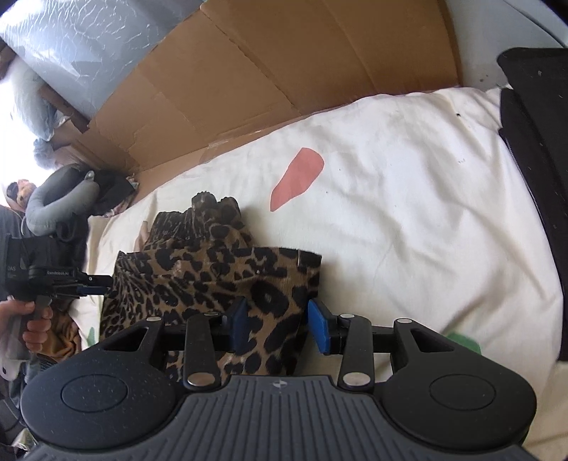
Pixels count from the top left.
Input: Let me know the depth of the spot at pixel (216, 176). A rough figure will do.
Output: It's about 35 centimeters away.
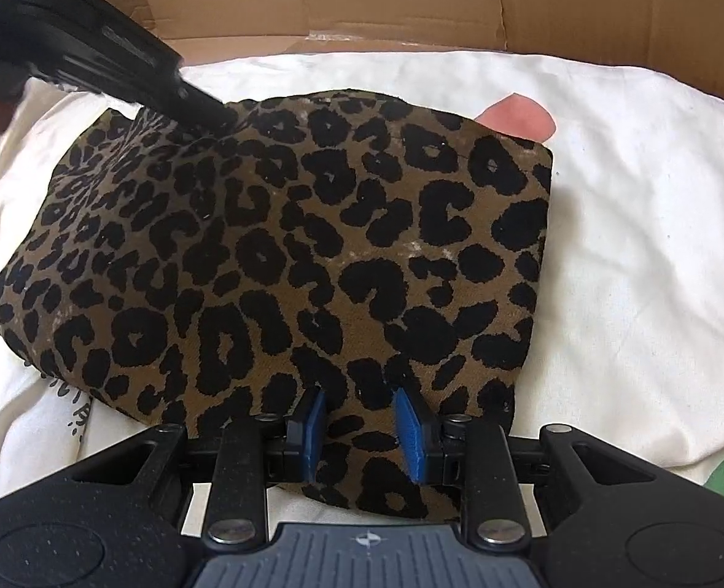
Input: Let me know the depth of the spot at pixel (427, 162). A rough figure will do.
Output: It's about 20 centimeters away.
